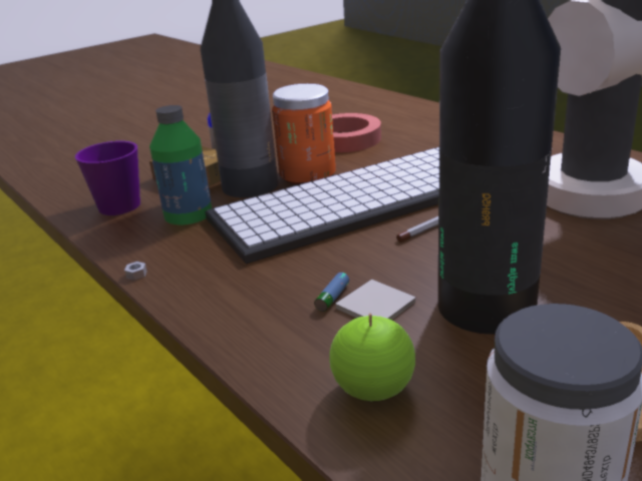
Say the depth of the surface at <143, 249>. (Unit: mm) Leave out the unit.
765

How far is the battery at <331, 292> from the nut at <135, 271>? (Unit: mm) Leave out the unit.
214

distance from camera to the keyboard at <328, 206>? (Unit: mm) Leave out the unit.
787

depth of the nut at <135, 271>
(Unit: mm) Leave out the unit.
700

